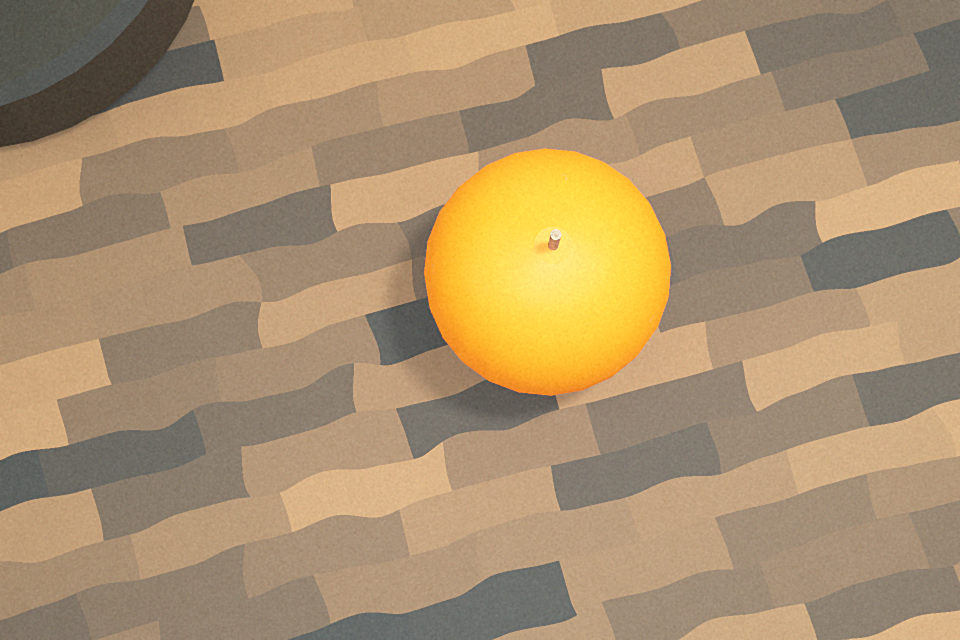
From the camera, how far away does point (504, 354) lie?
0.29m

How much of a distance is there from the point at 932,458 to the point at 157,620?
21.3cm

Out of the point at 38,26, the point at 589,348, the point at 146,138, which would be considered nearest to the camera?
the point at 589,348

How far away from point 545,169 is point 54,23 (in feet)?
0.44

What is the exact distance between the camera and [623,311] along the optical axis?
0.29 metres

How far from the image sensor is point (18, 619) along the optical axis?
32.7 centimetres

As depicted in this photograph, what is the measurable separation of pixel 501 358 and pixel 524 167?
0.152 feet

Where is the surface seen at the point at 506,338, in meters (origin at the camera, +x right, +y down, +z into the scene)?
(0.006, 0.004, 0.291)

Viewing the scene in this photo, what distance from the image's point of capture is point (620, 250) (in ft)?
0.95

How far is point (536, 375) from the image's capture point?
297 mm

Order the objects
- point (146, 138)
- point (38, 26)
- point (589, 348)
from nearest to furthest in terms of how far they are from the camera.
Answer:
point (589, 348)
point (38, 26)
point (146, 138)

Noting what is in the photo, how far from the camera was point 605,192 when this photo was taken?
294mm

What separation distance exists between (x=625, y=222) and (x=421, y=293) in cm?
7.4

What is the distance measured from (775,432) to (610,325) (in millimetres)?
73

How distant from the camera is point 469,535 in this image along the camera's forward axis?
331mm

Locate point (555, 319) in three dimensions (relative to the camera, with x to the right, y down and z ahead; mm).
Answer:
(18, 0, 287)

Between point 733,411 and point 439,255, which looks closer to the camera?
point 439,255

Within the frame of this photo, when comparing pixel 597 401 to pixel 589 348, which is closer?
pixel 589 348

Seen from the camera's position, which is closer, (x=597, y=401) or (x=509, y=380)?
(x=509, y=380)

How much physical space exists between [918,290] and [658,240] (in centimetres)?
9.0

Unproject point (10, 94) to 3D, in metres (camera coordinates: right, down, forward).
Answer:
(-0.122, -0.059, 0.320)

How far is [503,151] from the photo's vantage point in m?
0.35

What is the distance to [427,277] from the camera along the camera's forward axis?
308 millimetres
